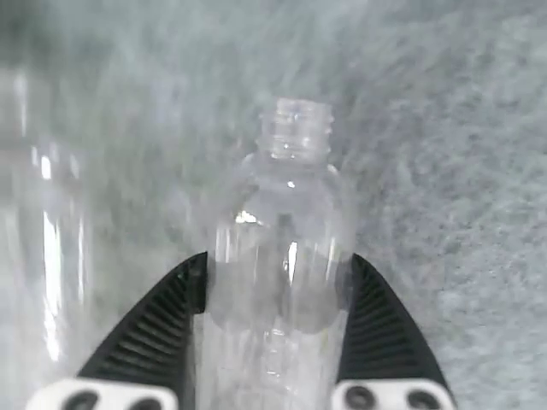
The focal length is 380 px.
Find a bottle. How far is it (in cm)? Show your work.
Location: (282, 218)
Edge pixels: (209, 251), (349, 260)
Span in pixels = √((349 − 209)² + (260 − 251)²) = 140 px
Real span ≈ 4.7 cm
Depth = focal length × real span ÷ span in pixels = 380 × 4.7 ÷ 140 = 12.8 cm
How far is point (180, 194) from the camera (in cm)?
13.0
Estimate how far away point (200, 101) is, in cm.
11.9
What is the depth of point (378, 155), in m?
0.125
